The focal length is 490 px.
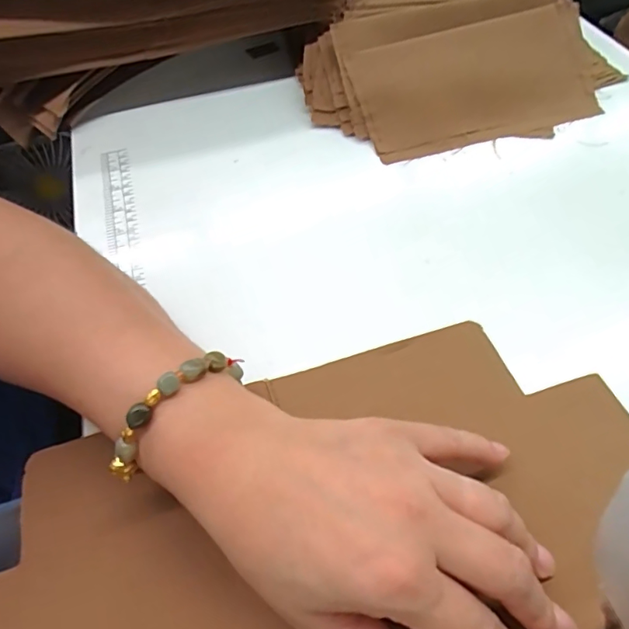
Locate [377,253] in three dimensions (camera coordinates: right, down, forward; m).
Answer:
(0.059, -0.058, 0.457)

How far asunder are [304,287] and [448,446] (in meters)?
0.282

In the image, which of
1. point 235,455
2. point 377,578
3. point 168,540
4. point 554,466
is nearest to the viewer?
point 377,578

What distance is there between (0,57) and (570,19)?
485 millimetres

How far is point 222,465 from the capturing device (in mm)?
203

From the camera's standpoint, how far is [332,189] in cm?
41.4

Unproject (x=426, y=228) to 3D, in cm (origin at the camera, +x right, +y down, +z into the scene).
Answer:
(10.1, -7.8, 43.8)

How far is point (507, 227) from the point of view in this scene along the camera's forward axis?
43.3cm

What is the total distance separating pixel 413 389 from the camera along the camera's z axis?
11.23 inches

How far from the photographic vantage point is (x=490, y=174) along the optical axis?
0.406 m

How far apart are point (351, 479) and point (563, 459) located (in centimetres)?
14.0

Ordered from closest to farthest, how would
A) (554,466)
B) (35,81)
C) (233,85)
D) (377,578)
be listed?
(377,578) → (554,466) → (35,81) → (233,85)

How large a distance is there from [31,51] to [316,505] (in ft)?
1.363

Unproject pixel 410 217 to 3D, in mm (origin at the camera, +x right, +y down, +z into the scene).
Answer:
(85, -87, 430)

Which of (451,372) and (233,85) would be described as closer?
(451,372)

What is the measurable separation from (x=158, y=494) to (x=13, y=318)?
0.113 m

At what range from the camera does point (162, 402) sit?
216 millimetres

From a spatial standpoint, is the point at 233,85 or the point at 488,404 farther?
the point at 233,85

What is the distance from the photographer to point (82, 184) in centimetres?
38.8

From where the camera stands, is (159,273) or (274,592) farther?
(159,273)

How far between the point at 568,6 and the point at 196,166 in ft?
1.173

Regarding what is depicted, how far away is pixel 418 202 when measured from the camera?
42.0cm

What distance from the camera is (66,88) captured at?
0.409m
